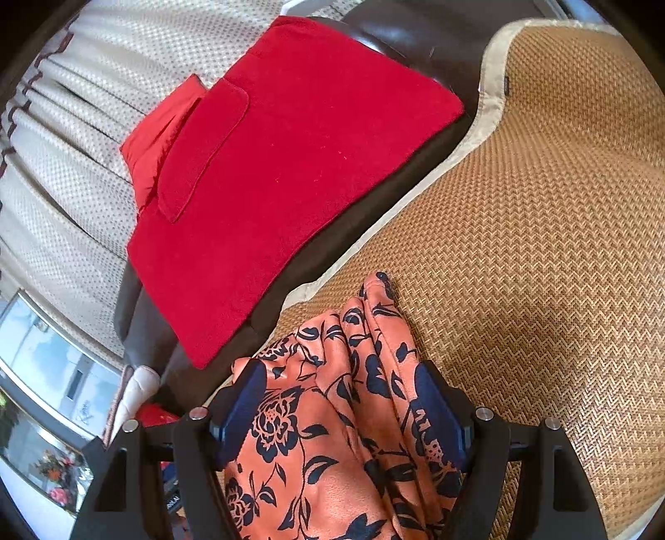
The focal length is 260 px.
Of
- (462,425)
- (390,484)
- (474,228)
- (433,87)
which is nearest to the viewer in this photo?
(462,425)

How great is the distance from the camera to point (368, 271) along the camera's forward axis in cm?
33.9

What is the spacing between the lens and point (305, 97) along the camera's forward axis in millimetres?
401

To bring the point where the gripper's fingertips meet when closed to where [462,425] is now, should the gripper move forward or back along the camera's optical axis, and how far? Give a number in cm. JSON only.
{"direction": "back", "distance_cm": 6.2}

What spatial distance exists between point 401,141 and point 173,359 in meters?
0.828

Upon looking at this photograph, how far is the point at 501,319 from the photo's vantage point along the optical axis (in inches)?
6.45

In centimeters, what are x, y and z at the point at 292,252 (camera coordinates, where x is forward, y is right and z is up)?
(46.5, -7.9, 7.2)

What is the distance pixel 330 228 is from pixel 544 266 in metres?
0.351

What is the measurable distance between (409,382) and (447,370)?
0.134ft

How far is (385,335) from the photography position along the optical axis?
19.4 cm

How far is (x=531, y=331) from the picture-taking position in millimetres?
138

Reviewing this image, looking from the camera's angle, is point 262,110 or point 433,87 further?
point 262,110

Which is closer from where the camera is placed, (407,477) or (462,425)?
(462,425)

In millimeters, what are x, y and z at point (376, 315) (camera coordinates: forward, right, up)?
(209, 33, -19)

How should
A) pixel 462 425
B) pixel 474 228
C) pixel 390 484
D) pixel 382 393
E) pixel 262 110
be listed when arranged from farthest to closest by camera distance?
pixel 262 110
pixel 474 228
pixel 382 393
pixel 390 484
pixel 462 425

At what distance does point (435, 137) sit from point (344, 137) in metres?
0.162

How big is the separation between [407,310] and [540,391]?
154 millimetres

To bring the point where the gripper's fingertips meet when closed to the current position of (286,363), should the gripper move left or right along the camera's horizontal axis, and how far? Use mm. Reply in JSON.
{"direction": "left", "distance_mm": 49}

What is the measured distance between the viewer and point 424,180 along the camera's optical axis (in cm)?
36.8

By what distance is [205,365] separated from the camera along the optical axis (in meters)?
0.601

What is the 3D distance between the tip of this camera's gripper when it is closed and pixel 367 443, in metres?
0.064

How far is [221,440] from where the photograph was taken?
0.220 feet

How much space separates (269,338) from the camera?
511mm

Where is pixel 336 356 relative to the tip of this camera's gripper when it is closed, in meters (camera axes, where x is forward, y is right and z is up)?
(0.063, -0.001, -0.012)

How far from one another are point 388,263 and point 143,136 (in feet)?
3.058

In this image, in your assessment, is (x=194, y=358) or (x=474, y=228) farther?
(x=194, y=358)

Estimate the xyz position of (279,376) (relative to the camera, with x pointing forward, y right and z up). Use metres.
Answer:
(0.239, -0.055, -0.082)
